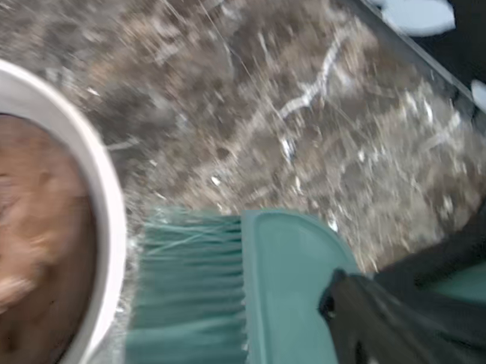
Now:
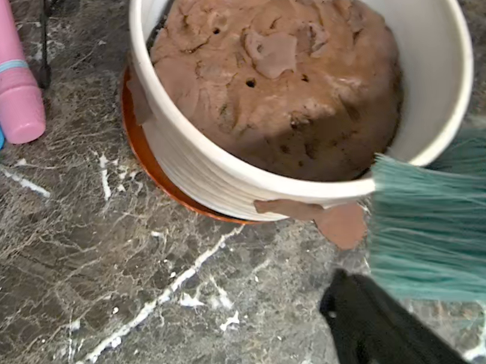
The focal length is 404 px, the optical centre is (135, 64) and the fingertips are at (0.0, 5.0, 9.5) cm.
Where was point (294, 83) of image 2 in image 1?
out of view
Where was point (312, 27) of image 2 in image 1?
out of view
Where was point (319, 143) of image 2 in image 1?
[20, 327]
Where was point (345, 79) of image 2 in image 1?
[40, 238]
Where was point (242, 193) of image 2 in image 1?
out of view
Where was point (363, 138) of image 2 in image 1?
[63, 306]
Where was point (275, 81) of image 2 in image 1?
out of view
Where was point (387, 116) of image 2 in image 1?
[84, 267]
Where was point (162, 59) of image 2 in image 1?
out of view
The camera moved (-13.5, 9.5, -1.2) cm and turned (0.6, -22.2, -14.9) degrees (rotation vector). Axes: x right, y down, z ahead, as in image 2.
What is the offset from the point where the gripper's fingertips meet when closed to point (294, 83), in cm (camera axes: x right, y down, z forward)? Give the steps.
Same point in image 1: out of view, so can't triangulate
Estimated depth ≈ 28.8 cm
Right of the camera ≈ 11.4 cm
Down from the camera ≈ 1.2 cm
Offset = (right, down, depth) - fingertips = (11.4, 1.2, 28.8) - (0.0, 5.0, 9.5) = (11.4, -3.8, 19.3) cm
Between the fingers? no
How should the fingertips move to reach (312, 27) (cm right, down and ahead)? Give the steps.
Same point in image 1: out of view, so can't triangulate
Estimated depth ≈ 30.8 cm
Right of the camera ≈ 13.5 cm
Down from the camera ≈ -2.6 cm
Offset = (right, down, depth) - fingertips = (13.5, -2.6, 30.8) - (0.0, 5.0, 9.5) = (13.5, -7.6, 21.3) cm
Between the fingers? no
